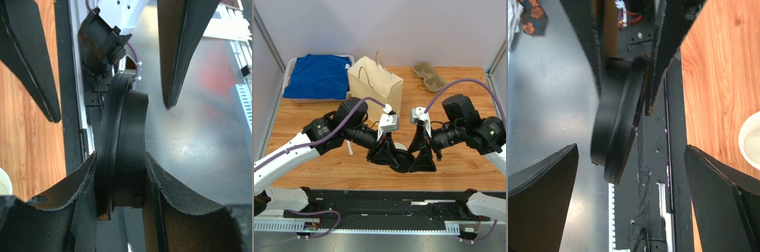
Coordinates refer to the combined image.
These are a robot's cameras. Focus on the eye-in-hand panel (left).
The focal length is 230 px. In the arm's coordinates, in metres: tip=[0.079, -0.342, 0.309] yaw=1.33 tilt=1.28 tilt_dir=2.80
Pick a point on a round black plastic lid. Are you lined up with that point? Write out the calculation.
Round black plastic lid: at (122, 126)
Where the gripper would land if lowered vertically: (121, 157)
Gap right in the image ≈ -0.012 m
Gap up in the image ≈ 0.004 m
Image right, in the arm's axes = (cos(yaw), sin(yaw)) = (cos(1.33), sin(1.33)) = (0.238, 0.971)
Image up, in the arm's axes = (-sin(yaw), cos(yaw)) = (-0.971, 0.238)
Move = gap right × image right + gap up × image up = -0.012 × (0.238, 0.971) + 0.004 × (-0.971, 0.238) = (-0.007, -0.011) m
Goal = tip + move = (0.079, -0.342) + (-0.007, -0.011) = (0.072, -0.353) m
Distance to move = √((-0.007)² + (-0.011)²) = 0.013 m
Lined up (within 0.02 m)? 0.013 < 0.02, so yes
